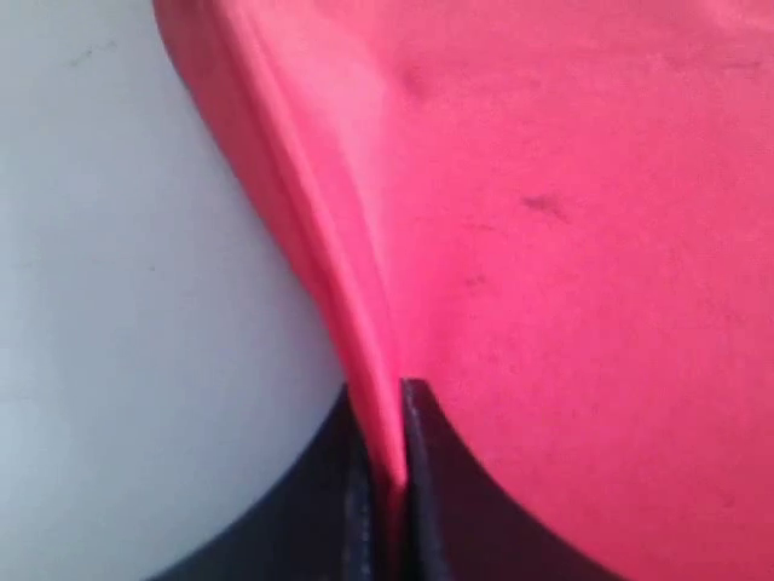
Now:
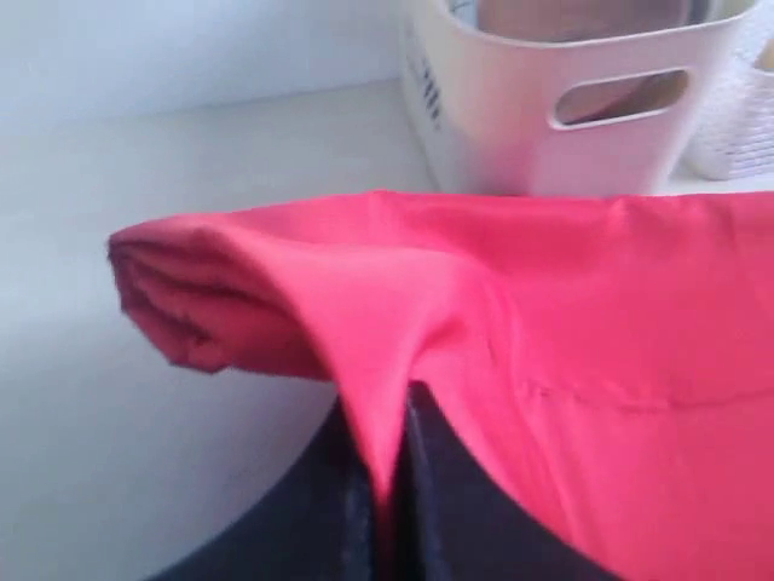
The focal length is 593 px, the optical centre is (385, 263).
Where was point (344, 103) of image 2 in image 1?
out of view
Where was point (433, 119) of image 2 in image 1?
out of view
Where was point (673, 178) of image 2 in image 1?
out of view
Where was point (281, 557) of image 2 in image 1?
on the gripper
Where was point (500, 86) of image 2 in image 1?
out of view
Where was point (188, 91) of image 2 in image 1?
out of view
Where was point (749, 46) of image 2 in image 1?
out of view
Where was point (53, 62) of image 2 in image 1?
out of view
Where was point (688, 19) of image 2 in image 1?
out of view
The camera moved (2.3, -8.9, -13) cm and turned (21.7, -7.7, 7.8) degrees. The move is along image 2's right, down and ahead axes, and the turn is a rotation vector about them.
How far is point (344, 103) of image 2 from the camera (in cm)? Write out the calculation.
Match in image 1: out of view, so can't triangulate
Estimated depth ≈ 53.8 cm
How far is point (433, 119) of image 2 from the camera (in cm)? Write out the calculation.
Match in image 1: out of view, so can't triangulate
Estimated depth ≈ 40.4 cm
